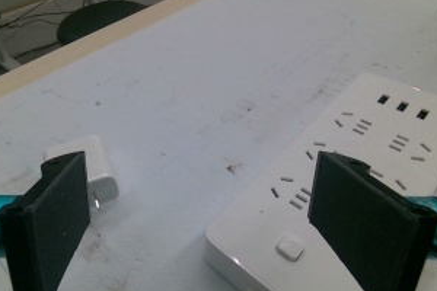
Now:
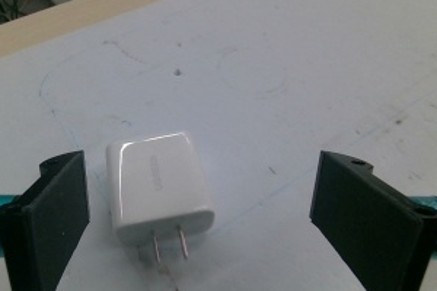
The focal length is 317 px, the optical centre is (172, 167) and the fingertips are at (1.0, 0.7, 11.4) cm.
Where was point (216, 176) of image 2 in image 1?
[124, 163]
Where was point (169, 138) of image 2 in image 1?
[83, 140]
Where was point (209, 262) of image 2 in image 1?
[120, 215]
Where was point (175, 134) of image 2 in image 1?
[88, 137]
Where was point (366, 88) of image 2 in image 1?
[228, 91]
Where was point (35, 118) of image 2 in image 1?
out of view
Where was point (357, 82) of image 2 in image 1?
[222, 88]
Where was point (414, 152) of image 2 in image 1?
[258, 126]
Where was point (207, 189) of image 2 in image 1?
[110, 167]
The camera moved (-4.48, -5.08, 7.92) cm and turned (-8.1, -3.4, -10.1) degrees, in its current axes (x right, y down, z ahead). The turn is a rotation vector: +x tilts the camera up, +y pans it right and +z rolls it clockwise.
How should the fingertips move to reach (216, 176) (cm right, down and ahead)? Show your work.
Same point in image 1: (124, 163)
Lens distortion: small
Without the rotation = (124, 163) rotated by (8.1, 3.4, 10.1) degrees = (148, 111)
Shift in x = 148 − 216 = -68 px
Pixels from centre = 148 − 172 = -24 px
Depth = (focal length × move right − pixels from centre × move ahead) / shift = (317 × (-4.48) − (-24) × 7.92) / (-68) = (-1420.16 − (-190.08)) / (-68) = -1230.08 / (-68) = 18.1 cm
Right of the camera = (x − centre x) × depth / focal length = (216 − 172) × 18.1 / 317 = 2.5 cm
Down from the camera = (y − centre y) × depth / focal length = (176 − 167) × 18.1 / 317 = 0.5 cm
Offset = (right, down, depth) − fingertips = (2.5, 0.5, 18.1) − (1.0, 0.7, 11.4) = (1.5, -0.2, 6.7) cm
Would closing now pinch that exact spot? no
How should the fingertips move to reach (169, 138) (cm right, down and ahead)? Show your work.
Same point in image 1: (83, 140)
Lens distortion: small
Without the rotation = (83, 140) rotated by (8.1, 3.4, 10.1) degrees = (111, 81)
Shift in x = 111 − 169 = -58 px
Pixels from centre = 111 − 172 = -61 px
Depth = (focal length × move right − pixels from centre × move ahead) / shift = (317 × (-4.48) − (-61) × 7.92) / (-58) = (-1420.16 − (-483.12)) / (-58) = -937.04 / (-58) = 16.2 cm
Right of the camera = (x − centre x) × depth / focal length = (169 − 172) × 16.2 / 317 = -0.2 cm
Down from the camera = (y − centre y) × depth / focal length = (138 − 167) × 16.2 / 317 = -1.5 cm
Offset = (right, down, depth) − fingertips = (-0.2, -1.5, 16.2) − (1.0, 0.7, 11.4) = (-1.2, -2.2, 4.8) cm
Would closing now pinch that exact spot? no
